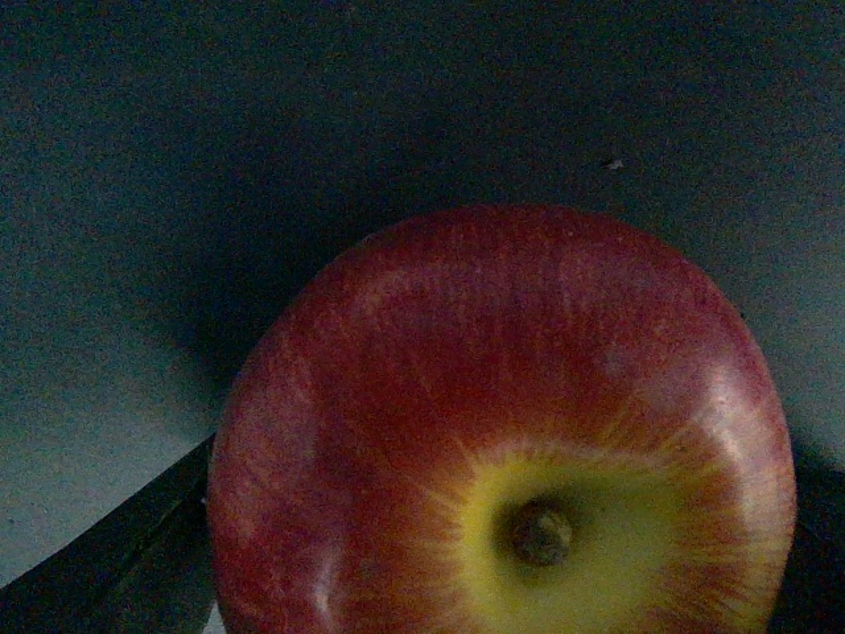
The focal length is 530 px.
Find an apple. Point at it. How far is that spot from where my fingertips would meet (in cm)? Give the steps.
Where the fingertips would meet: at (463, 441), depth ≈ 10.0 cm
Apple: at (508, 423), depth ≈ 5.8 cm
Forward = object depth - fingertip depth = 5.8 - 10.0 = -4.2 cm
Right of the fingertips ≈ 0.2 cm
Down from the fingertips ≈ -1.2 cm
Total distance = sqrt(forward^2 + right^2 + down^2) = sqrt((-4.2)^2 + 0.2^2 + (-1.2)^2) = 4.4 cm
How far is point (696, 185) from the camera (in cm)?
11.4
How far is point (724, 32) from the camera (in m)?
0.111
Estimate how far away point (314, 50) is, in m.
0.104
